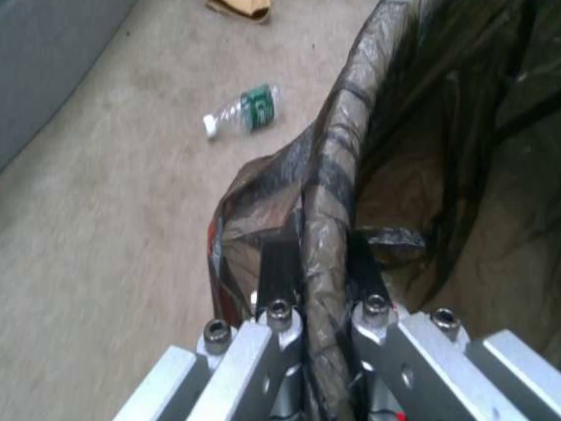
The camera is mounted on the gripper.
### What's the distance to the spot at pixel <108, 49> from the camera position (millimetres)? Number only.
794

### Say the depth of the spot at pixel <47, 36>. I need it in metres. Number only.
0.603

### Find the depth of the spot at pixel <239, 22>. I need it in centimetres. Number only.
93.2

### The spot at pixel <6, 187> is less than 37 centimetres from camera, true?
Nope

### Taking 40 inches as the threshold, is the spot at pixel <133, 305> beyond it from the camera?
Nope

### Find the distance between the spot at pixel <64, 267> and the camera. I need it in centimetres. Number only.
50.5

